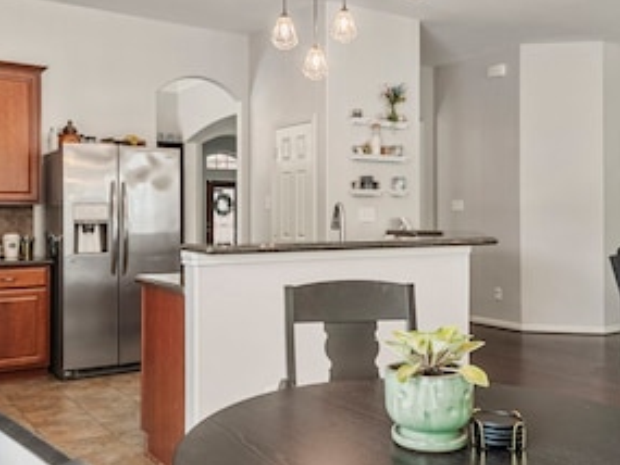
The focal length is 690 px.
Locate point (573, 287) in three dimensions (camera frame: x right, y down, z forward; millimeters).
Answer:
(2684, 559, 7001)

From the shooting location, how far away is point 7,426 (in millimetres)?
781

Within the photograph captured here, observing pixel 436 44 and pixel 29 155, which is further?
pixel 436 44

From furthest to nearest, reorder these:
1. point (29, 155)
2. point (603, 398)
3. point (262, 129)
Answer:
point (262, 129) > point (29, 155) > point (603, 398)

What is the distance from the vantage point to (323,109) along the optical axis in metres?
5.70

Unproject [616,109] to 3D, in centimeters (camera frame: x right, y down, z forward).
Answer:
(317, -128, 704)

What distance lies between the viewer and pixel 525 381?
4990 mm

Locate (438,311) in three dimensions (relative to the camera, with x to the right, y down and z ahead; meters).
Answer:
(0.76, 0.47, 4.09)

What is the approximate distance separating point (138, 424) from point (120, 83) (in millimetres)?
3120

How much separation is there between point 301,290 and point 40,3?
4.44 m

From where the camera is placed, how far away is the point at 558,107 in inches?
275

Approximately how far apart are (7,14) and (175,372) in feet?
11.9

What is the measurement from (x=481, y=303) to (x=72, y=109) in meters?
4.66

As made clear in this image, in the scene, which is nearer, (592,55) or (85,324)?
(85,324)

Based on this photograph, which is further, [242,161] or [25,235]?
[242,161]

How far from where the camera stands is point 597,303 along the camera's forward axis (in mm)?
6931

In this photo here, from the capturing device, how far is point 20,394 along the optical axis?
472 centimetres

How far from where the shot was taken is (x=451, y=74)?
25.7 feet

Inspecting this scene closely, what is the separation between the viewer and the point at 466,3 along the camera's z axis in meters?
5.66

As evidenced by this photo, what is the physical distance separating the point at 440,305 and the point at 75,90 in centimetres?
355

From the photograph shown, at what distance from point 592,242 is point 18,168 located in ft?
17.7

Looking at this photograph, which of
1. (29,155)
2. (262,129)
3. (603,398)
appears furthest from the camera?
(262,129)

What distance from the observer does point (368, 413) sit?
167cm
